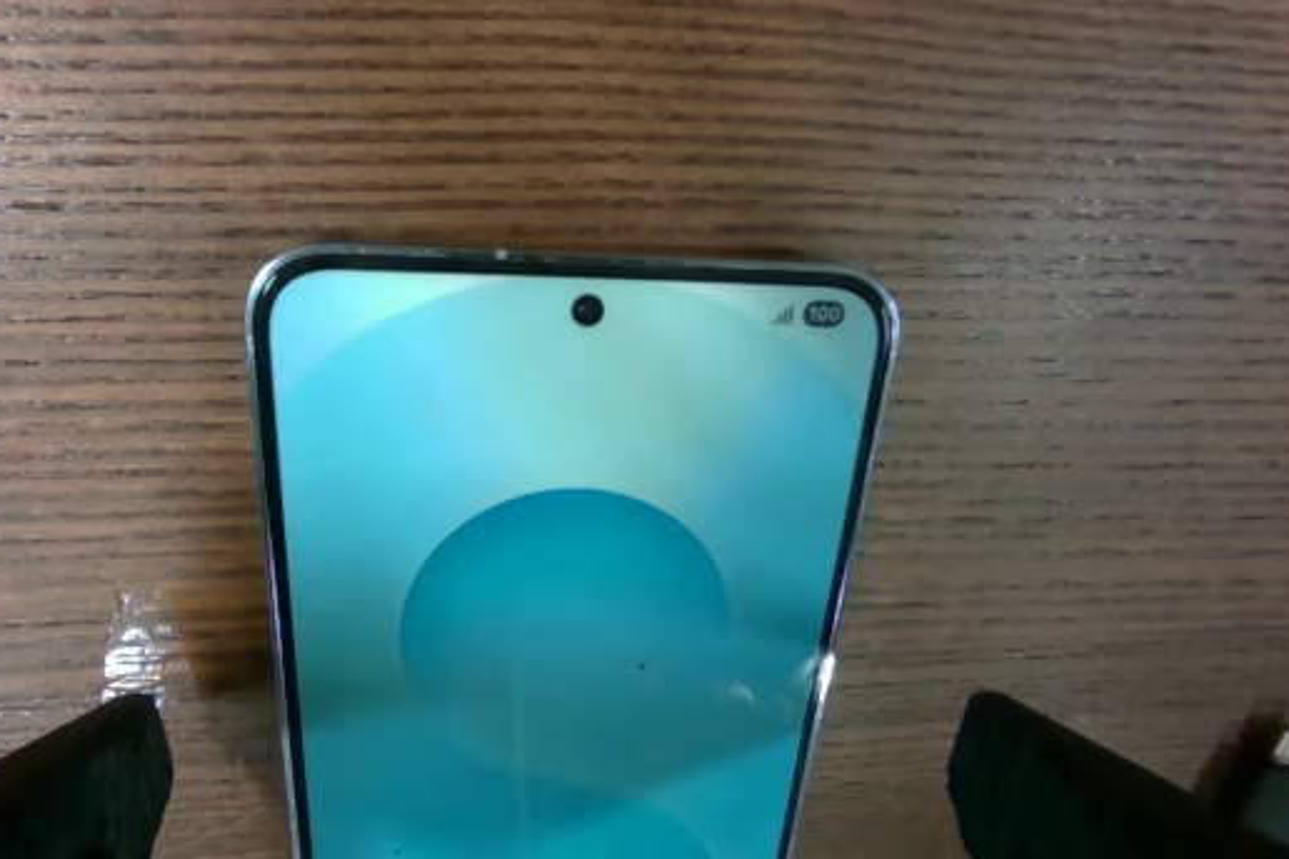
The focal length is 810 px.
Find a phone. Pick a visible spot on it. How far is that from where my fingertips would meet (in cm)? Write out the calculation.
Where the fingertips would meet: pixel (557, 739), depth ≈ 9.5 cm
Phone: pixel (568, 428), depth ≈ 9.0 cm
Forward = object depth - fingertip depth = 9.0 - 9.5 = -0.5 cm
Right of the fingertips ≈ 0.1 cm
Down from the fingertips ≈ -3.6 cm
Straight-line distance = √(forward² + right² + down²) = √((-0.5)² + 0.1² + (-3.6)²) = 3.6 cm
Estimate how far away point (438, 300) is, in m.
0.083
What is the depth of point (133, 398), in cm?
9.1
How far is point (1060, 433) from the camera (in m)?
0.109
